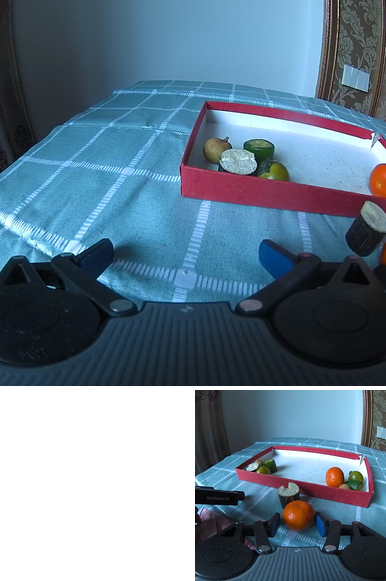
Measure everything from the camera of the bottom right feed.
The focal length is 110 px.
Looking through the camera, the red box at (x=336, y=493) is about 18 cm away.
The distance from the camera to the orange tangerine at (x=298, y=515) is 13 cm.
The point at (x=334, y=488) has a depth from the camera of 17 cm.
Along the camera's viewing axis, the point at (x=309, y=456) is 36 cm out.
